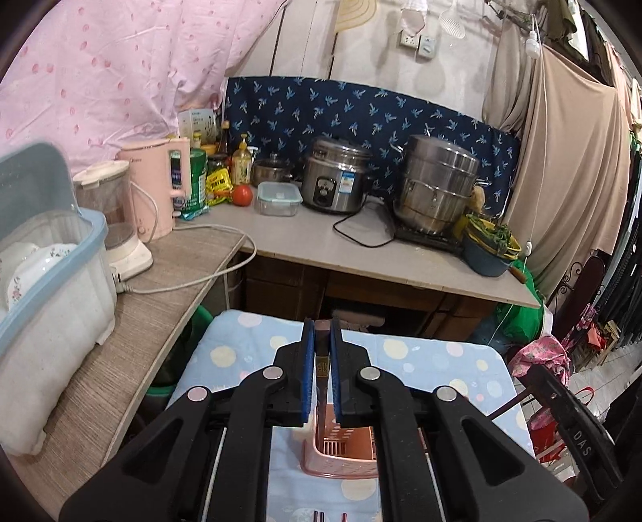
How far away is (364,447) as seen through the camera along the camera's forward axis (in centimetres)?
22.3

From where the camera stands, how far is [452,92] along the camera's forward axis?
2.911 ft

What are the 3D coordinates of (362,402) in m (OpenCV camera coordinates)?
(0.012, 0.043, 0.066)

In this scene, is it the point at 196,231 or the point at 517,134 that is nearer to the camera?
the point at 196,231

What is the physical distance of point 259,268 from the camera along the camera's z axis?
802mm

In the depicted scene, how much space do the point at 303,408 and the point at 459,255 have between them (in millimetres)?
924

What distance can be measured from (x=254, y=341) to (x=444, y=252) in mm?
719

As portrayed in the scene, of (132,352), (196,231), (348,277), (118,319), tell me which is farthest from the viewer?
(348,277)

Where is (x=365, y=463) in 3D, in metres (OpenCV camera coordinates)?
(0.042, 0.196, 0.175)

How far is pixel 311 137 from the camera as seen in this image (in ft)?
3.33

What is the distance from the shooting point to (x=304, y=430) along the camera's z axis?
1.000ft

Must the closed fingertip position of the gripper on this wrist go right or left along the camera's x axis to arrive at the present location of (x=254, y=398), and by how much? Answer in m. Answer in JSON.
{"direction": "left", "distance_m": 0.019}

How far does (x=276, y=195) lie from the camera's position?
792mm

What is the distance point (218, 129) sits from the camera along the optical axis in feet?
3.23

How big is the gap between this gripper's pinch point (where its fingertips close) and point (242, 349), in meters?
0.34

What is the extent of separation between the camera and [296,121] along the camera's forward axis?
97.7cm

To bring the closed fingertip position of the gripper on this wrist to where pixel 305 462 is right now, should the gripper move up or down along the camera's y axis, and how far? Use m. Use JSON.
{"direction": "down", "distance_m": 0.223}

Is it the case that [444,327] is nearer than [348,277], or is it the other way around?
[348,277]

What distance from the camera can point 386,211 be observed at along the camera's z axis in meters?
1.06

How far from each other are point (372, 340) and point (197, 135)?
0.84 m

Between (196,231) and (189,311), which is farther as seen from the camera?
(196,231)

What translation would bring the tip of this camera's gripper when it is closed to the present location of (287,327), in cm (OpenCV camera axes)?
(-6.8, 9.9, 34.5)

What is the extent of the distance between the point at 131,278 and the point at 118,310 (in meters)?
0.09

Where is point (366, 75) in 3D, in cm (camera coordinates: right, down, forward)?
(21.0, -86.4, 90.6)

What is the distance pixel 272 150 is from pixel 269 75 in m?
0.40

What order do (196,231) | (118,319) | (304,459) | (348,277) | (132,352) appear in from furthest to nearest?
(348,277), (196,231), (118,319), (132,352), (304,459)

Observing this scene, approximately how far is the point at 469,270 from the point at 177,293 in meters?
0.86
